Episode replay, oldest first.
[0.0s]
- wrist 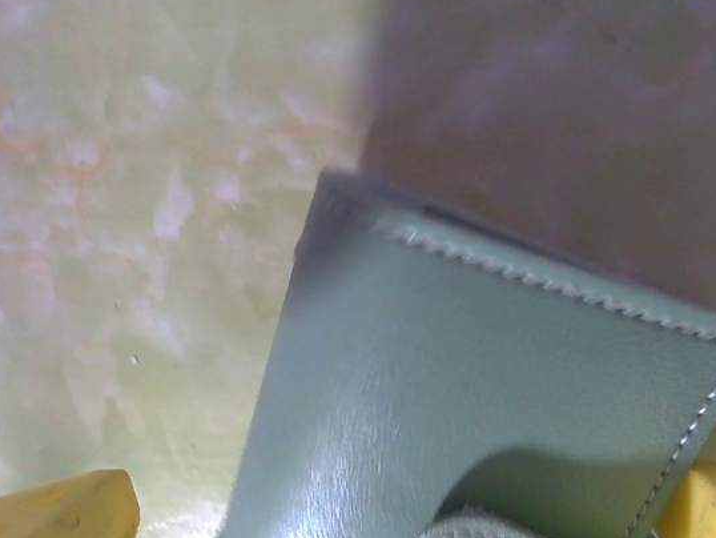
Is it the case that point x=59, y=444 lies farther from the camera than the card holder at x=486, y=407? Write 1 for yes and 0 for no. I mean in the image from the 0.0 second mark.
1

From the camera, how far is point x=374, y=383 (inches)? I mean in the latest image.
~2.8 in

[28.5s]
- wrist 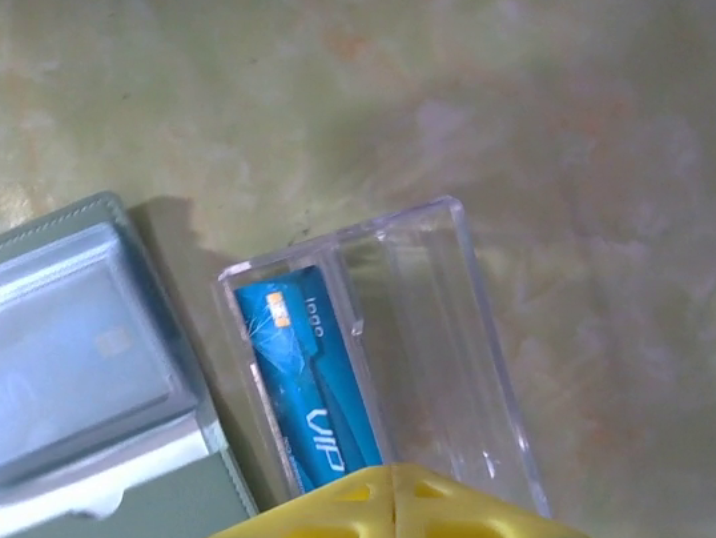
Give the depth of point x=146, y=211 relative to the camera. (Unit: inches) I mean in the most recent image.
~7.6 in

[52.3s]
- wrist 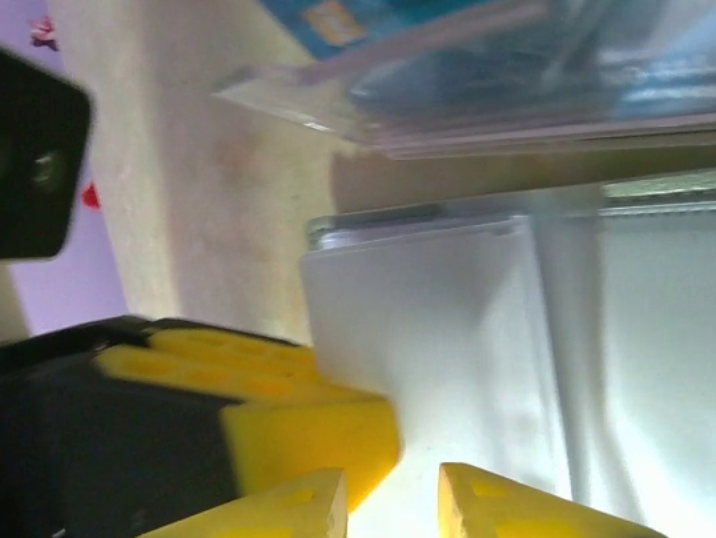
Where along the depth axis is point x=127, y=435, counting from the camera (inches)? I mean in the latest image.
~3.5 in

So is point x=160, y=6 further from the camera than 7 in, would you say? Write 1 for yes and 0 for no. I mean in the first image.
0

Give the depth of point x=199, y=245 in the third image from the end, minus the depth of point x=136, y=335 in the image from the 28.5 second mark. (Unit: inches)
-2.7 in

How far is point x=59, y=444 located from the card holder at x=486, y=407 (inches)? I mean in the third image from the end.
~4.9 in

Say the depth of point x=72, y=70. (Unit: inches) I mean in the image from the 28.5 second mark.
~7.5 in

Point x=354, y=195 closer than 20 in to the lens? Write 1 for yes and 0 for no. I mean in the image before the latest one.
1

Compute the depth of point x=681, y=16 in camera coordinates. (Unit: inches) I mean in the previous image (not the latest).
~7.1 in

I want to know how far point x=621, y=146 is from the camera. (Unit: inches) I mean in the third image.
~3.3 in

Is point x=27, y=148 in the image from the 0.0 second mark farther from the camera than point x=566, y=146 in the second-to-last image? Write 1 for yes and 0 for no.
0

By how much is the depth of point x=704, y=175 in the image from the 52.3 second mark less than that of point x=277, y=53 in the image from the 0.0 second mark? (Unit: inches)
1.0 in

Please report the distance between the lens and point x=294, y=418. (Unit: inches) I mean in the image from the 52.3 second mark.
~3.7 in

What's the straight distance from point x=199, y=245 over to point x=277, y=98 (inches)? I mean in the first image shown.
~1.4 in

